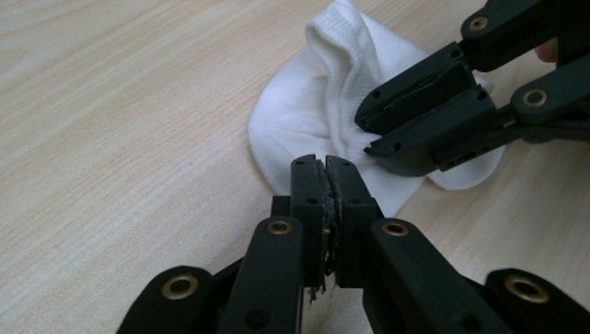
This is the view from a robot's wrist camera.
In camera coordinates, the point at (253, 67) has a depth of 0.144 meters.
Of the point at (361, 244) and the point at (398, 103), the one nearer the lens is the point at (361, 244).
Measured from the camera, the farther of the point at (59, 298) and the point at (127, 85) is the point at (127, 85).
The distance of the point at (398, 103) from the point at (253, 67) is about 0.073 meters.
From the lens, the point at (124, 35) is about 0.147 meters away.
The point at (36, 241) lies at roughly 0.101 meters from the camera.
